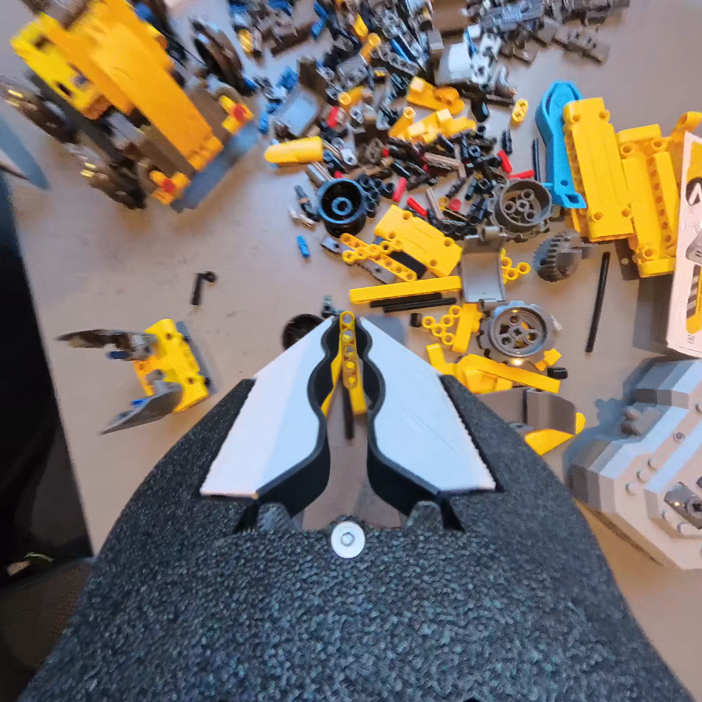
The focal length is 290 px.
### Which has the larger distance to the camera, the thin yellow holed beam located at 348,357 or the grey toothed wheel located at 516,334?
The grey toothed wheel.

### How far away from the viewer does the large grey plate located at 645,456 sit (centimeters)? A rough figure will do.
Around 14cm.

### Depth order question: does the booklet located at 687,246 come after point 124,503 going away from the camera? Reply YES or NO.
NO

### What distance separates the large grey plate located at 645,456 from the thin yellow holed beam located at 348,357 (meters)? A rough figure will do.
My estimate is 0.15m.

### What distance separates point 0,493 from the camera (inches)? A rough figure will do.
The depth is 11in.

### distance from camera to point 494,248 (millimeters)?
It's 180mm away.

